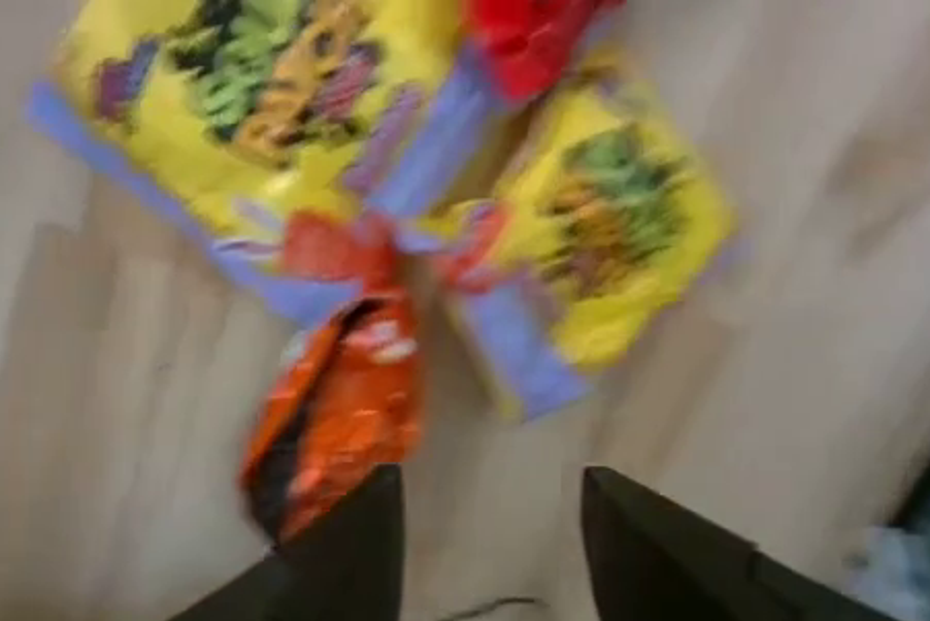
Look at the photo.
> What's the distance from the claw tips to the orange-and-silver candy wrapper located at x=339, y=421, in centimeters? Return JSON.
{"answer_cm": 5.6}
